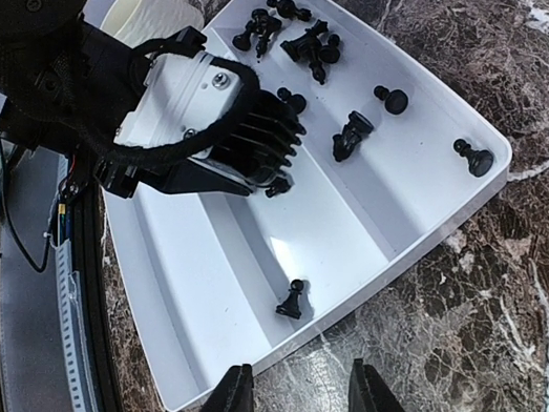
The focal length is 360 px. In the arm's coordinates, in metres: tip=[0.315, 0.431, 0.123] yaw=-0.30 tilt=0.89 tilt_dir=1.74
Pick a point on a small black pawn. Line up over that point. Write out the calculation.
Small black pawn: at (290, 308)
Where the gripper would land: (396, 345)
Offset right in the picture ≈ -0.061 m
Offset up in the picture ≈ 0.023 m
Picture right, in the arm's axes = (cos(yaw), sin(yaw)) = (cos(-0.30), sin(-0.30)) = (0.955, -0.296)
Picture up, in the arm's axes = (-sin(yaw), cos(yaw)) = (0.296, 0.955)
Move = offset right × picture right + offset up × picture up = -0.061 × (0.955, -0.296) + 0.023 × (0.296, 0.955) = (-0.051, 0.040) m
Goal = tip + move = (0.315, 0.431) + (-0.051, 0.040) = (0.264, 0.471) m
Distance to move = √((-0.051)² + 0.040²) = 0.065 m
Lined up before the move (within 0.02 m)? 0.065 ≥ 0.02, so no
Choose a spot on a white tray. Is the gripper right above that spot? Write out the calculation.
White tray: at (208, 261)
Where the gripper would land: (396, 345)
Offset right in the picture ≈ -0.141 m
Offset up in the picture ≈ 0.058 m
Picture right, in the arm's axes = (cos(yaw), sin(yaw)) = (cos(-0.30), sin(-0.30)) = (0.955, -0.296)
Picture up, in the arm's axes = (-sin(yaw), cos(yaw)) = (0.296, 0.955)
Move = offset right × picture right + offset up × picture up = -0.141 × (0.955, -0.296) + 0.058 × (0.296, 0.955) = (-0.117, 0.097) m
Goal = tip + move = (0.315, 0.431) + (-0.117, 0.097) = (0.198, 0.528) m
Distance to move = √((-0.117)² + 0.097²) = 0.152 m
Lined up (within 0.02 m)? 0.152 ≥ 0.02, so no
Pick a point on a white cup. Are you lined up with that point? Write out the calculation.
White cup: at (147, 13)
Where the gripper would land: (396, 345)
Offset right in the picture ≈ -0.190 m
Offset up in the picture ≈ 0.285 m
Picture right, in the arm's axes = (cos(yaw), sin(yaw)) = (cos(-0.30), sin(-0.30)) = (0.955, -0.296)
Picture up, in the arm's axes = (-sin(yaw), cos(yaw)) = (0.296, 0.955)
Move = offset right × picture right + offset up × picture up = -0.190 × (0.955, -0.296) + 0.285 × (0.296, 0.955) = (-0.097, 0.328) m
Goal = tip + move = (0.315, 0.431) + (-0.097, 0.328) = (0.218, 0.759) m
Distance to move = √((-0.097)² + 0.328²) = 0.342 m
Lined up (within 0.02 m)? 0.342 ≥ 0.02, so no
